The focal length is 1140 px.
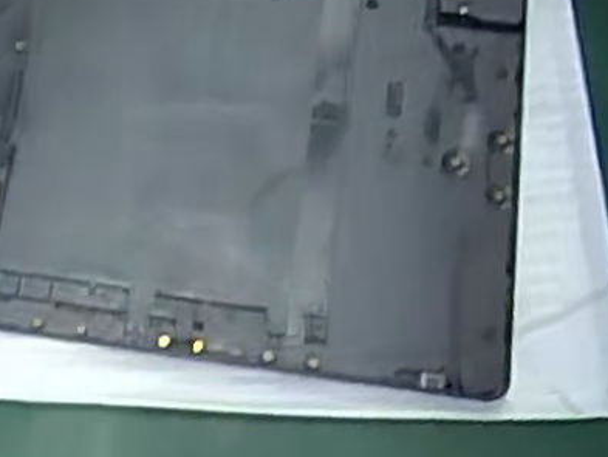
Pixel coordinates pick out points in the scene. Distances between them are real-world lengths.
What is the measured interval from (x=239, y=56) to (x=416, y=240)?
88mm

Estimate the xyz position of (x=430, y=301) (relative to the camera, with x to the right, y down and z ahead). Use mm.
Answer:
(40, 23, 378)

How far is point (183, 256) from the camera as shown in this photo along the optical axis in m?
0.38

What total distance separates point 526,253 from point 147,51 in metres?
0.14

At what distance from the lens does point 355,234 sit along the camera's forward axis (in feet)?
1.26

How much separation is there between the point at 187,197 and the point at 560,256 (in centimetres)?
12.3

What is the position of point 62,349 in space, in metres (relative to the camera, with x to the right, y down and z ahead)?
(-0.077, 0.038, 0.362)

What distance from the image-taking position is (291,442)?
1.182 ft

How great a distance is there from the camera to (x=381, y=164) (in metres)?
0.39

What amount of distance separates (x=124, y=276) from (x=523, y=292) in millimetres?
129

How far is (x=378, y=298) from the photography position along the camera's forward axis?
377 millimetres

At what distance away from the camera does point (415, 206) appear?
1.273 ft

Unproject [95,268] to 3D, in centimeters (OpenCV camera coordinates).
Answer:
(-6.8, 1.3, 36.9)

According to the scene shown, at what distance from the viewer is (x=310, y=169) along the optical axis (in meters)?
0.39

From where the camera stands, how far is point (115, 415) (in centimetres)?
35.3

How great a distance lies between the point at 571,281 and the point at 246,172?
0.11 metres

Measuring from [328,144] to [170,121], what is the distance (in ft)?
0.18

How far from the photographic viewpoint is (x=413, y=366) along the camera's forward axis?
0.37 meters
